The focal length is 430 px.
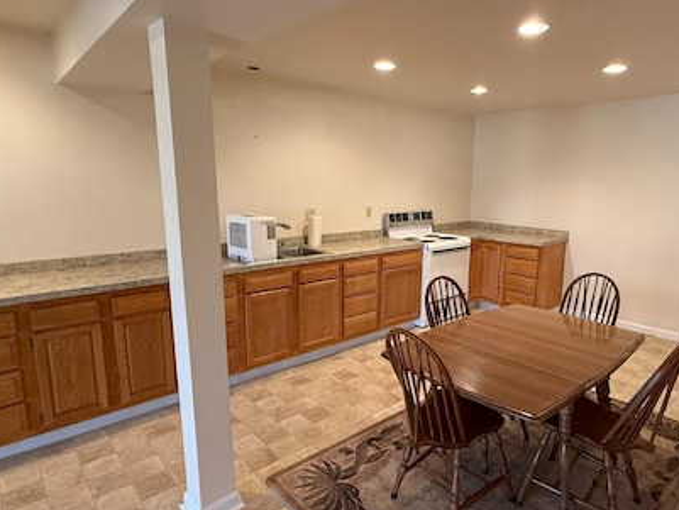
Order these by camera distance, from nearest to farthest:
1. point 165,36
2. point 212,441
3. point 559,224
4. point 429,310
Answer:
point 165,36
point 212,441
point 429,310
point 559,224

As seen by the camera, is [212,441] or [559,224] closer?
[212,441]

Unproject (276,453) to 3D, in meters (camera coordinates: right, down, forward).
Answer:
(-0.33, 1.11, 2.45)

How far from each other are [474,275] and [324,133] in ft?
7.56

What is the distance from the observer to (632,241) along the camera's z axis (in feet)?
12.9

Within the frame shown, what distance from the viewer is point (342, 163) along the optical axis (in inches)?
167

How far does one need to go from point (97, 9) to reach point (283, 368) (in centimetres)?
259

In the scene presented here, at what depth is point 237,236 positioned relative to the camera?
3.34 m

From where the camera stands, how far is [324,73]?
3398 millimetres

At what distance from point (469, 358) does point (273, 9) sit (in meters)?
1.65

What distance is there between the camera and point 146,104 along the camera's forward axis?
3205 millimetres

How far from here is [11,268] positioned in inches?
115

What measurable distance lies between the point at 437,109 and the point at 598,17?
9.66 ft

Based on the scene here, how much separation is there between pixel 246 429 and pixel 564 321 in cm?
205

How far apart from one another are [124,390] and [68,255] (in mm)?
988

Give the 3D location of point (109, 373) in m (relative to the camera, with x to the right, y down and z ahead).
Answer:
(-1.36, 0.72, 2.77)

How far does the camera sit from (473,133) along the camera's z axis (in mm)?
5249

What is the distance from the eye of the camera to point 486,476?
84.5 inches

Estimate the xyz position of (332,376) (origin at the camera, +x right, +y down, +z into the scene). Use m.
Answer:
(-0.02, 0.95, 3.35)

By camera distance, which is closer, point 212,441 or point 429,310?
point 212,441

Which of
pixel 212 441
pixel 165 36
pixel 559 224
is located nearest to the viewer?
pixel 165 36

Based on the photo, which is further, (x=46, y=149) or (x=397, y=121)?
(x=397, y=121)

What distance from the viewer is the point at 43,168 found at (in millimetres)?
2934
